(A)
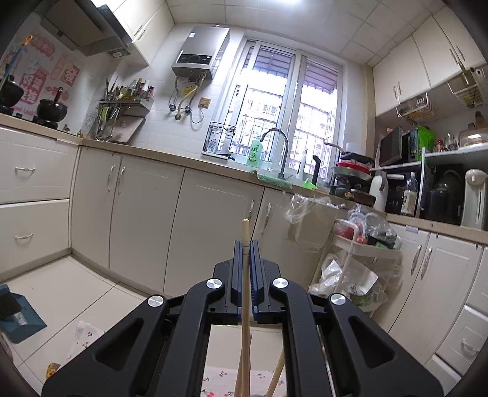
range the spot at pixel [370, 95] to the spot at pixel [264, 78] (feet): 3.4
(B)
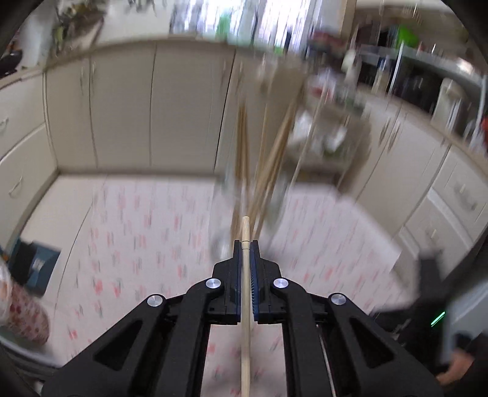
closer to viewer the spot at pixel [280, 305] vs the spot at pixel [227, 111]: spot at pixel [280, 305]
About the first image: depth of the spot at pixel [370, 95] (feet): 4.2
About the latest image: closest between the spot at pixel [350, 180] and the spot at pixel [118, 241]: spot at pixel [118, 241]
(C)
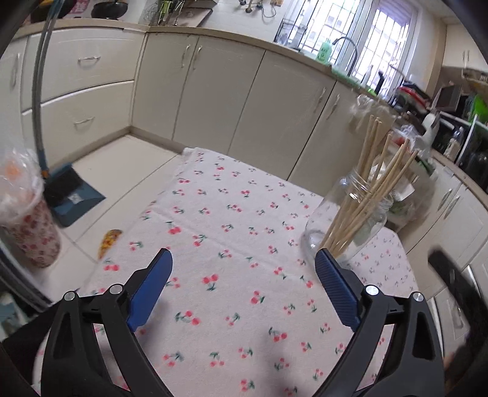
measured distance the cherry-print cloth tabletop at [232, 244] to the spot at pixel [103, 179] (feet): 2.9
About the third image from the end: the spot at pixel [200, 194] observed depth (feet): 2.7
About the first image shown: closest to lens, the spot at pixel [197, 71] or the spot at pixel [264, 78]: spot at pixel [197, 71]
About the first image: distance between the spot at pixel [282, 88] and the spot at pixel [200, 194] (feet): 4.3
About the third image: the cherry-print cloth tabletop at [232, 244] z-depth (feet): 0.7
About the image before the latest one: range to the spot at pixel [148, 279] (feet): 0.6
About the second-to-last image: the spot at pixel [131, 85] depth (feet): 2.2
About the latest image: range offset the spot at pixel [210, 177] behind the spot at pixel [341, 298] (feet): 0.7
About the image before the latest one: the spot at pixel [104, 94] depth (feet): 2.1
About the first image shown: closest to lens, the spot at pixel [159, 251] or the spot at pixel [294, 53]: spot at pixel [159, 251]
